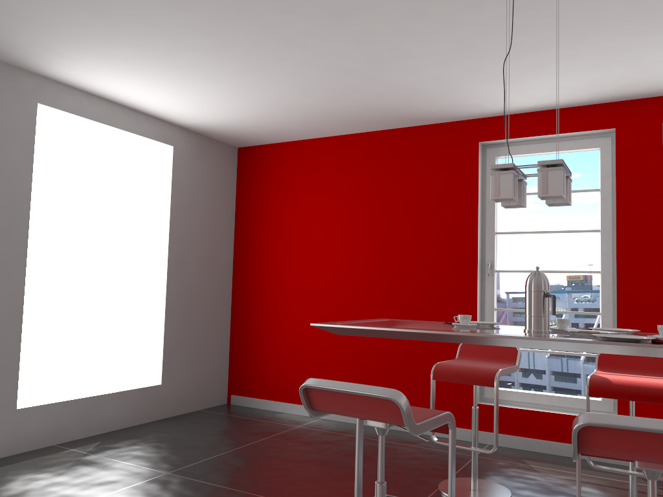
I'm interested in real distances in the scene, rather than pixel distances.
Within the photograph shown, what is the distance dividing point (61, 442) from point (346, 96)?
3269mm

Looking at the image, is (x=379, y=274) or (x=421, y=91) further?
(x=379, y=274)

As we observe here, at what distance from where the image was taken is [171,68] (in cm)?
382

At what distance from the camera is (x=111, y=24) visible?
3.21 m

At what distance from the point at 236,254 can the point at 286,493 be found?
2983mm

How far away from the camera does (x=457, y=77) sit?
3848 mm

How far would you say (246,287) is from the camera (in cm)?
574

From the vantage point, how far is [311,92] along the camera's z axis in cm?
422

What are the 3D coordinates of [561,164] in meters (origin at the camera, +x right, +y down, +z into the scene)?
(0.97, -0.35, 2.42)

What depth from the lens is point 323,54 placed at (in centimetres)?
352

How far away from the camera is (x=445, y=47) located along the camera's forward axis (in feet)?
11.1

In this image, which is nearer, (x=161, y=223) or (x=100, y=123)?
(x=100, y=123)

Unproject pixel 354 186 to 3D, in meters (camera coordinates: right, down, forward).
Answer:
(0.21, -0.57, 5.23)

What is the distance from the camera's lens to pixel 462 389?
15.1 feet

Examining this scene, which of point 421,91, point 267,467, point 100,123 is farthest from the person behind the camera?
point 100,123

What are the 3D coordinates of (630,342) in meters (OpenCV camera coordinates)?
(1.06, 0.33, 2.03)

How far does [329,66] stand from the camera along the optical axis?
371 cm

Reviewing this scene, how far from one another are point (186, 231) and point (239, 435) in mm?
1894

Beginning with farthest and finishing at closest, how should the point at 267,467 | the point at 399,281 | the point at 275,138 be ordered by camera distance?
the point at 275,138 → the point at 399,281 → the point at 267,467

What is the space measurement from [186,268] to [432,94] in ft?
8.77

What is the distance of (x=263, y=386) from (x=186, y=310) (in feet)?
3.49

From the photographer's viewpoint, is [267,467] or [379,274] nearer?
[267,467]

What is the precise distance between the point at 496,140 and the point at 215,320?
3.08 m
